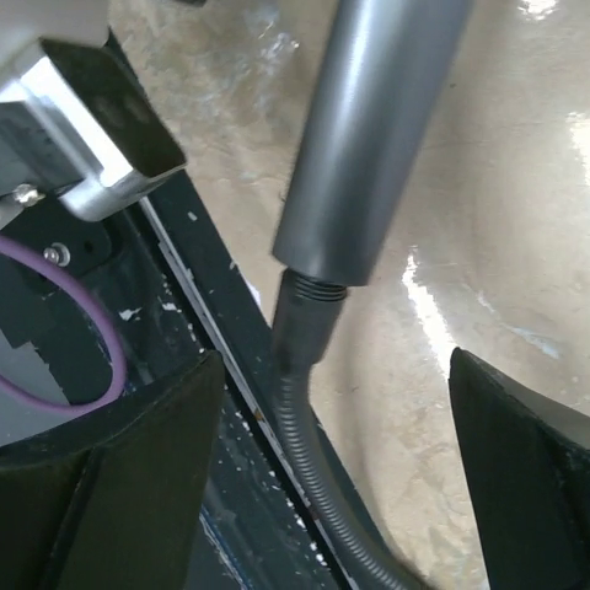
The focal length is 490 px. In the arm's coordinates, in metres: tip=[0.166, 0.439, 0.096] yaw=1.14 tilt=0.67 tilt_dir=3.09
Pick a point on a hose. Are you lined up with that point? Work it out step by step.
Hose: pixel (305, 430)
Spot straight below the gripper: (386, 296)
Offset right in the image ≈ -0.016 m
Offset up in the image ≈ -0.037 m
Image right, in the arm's axes = (cos(yaw), sin(yaw)) = (cos(1.14), sin(1.14)) = (0.418, 0.909)
Image up, in the arm's axes = (-sin(yaw), cos(yaw)) = (-0.909, 0.418)
Move = offset right × image right + offset up × image up = -0.016 × (0.418, 0.909) + (-0.037) × (-0.909, 0.418) = (0.027, -0.030) m
Goal = tip + move = (0.166, 0.439) + (0.027, -0.030) = (0.193, 0.409) m
Distance to move = √(0.027² + (-0.030)²) = 0.040 m
Lined up (within 0.02 m)? 0.040 ≥ 0.02, so no
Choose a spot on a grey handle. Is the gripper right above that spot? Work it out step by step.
Grey handle: pixel (366, 135)
Spot straight below the gripper: (386, 296)
Offset right in the image ≈ 0.013 m (measured parallel to the ground, though from here the point appears left of the landing spot)
Offset up in the image ≈ 0.064 m
Image right, in the arm's axes = (cos(yaw), sin(yaw)) = (cos(1.14), sin(1.14)) = (0.418, 0.909)
Image up, in the arm's axes = (-sin(yaw), cos(yaw)) = (-0.909, 0.418)
Move = offset right × image right + offset up × image up = 0.013 × (0.418, 0.909) + 0.064 × (-0.909, 0.418) = (-0.053, 0.039) m
Goal = tip + move = (0.166, 0.439) + (-0.053, 0.039) = (0.113, 0.478) m
Distance to move = √((-0.053)² + 0.039²) = 0.066 m
Lined up (within 0.02 m)? 0.066 ≥ 0.02, so no
